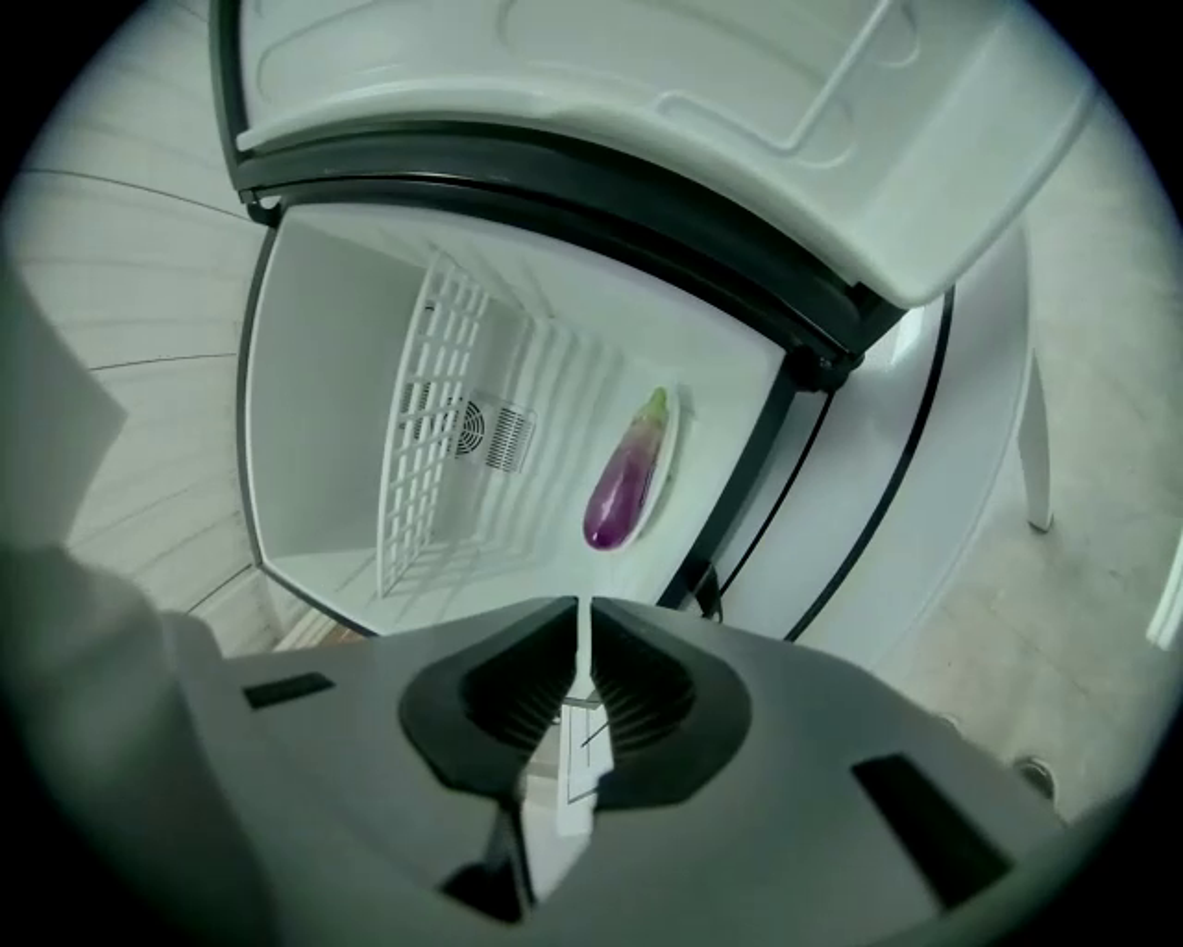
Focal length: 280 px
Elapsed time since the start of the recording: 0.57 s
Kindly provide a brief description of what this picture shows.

The picture shows a gripper facing an open white container with a dark rim, which has a white grid divider and a purple eggplant inside.

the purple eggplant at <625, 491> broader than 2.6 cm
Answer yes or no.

yes

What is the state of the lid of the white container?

The lid is open.

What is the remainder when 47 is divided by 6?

The remainder is 5.

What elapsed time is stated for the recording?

The stated elapsed time is 0.57 s.

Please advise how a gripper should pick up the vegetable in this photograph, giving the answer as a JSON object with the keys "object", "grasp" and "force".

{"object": "eggplant", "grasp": "close the jaws across the narrow width of the body, near its middle", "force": "gentle but firm, to avoid bruising the skin"}

